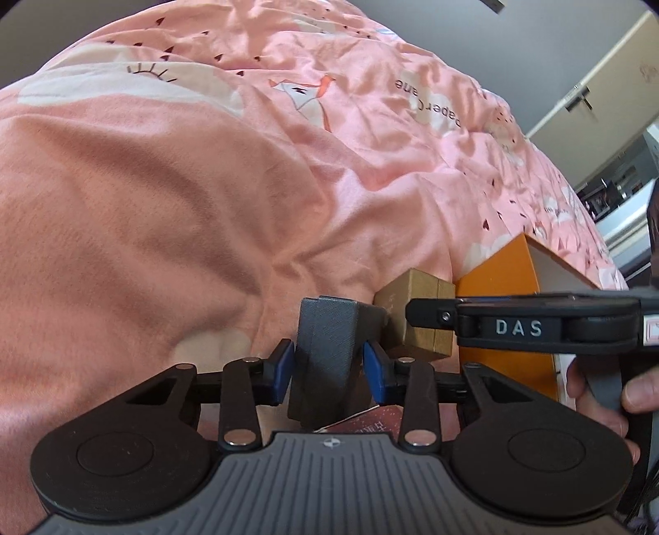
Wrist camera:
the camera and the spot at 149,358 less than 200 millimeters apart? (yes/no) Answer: Yes.
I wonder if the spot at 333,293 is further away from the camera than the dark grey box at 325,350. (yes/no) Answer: Yes.
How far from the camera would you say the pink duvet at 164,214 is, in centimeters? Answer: Somewhere near 14.1 centimeters.
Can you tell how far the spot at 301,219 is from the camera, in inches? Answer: 9.6 inches from the camera.
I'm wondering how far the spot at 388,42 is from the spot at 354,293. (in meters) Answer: It comes to 0.878 meters.
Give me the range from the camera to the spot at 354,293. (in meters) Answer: I'd say 0.237 meters.
